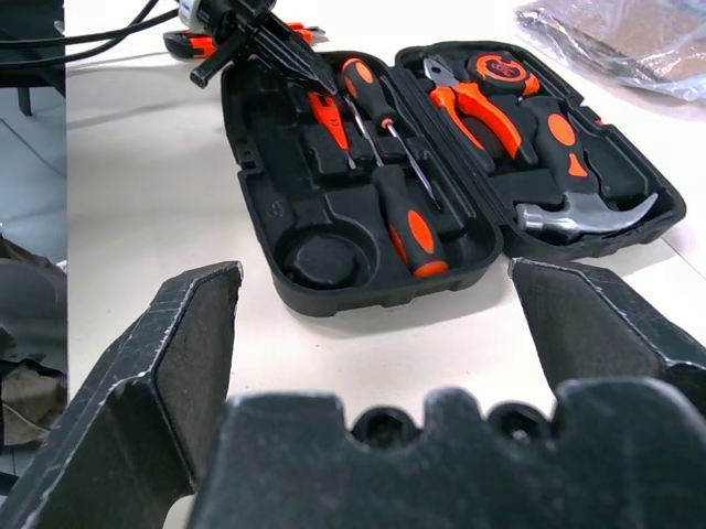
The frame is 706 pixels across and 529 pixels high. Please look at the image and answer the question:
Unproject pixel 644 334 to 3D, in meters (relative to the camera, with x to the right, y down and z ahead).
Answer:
(0.041, 0.010, 0.061)

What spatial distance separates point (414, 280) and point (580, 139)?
19.5cm

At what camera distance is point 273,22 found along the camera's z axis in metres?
0.312

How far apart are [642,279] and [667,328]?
9.99 inches

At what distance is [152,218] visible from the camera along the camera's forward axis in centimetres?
26.6

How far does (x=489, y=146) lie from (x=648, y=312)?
0.270 meters

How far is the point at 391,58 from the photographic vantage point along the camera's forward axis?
411 mm

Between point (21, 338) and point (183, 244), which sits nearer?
point (183, 244)

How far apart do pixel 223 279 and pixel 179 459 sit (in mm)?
36

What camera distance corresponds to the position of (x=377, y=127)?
31.7 centimetres

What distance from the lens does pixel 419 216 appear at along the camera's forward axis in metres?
0.257

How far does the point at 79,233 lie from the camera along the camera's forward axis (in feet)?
0.832

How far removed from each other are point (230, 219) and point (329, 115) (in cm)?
10.9

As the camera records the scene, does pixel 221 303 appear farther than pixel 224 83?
No

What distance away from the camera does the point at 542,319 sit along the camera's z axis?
3.50 inches

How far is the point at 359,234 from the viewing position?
0.820 feet

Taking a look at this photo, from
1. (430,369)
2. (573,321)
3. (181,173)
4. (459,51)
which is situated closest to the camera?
(573,321)

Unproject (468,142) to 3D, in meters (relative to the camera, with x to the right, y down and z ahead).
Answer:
(0.081, -0.081, 0.300)

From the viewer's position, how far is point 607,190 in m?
0.293

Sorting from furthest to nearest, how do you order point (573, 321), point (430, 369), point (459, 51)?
1. point (459, 51)
2. point (430, 369)
3. point (573, 321)

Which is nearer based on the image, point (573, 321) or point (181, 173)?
point (573, 321)

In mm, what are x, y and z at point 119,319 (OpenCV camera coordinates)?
(-118, 30, 222)

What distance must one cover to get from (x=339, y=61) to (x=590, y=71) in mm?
262
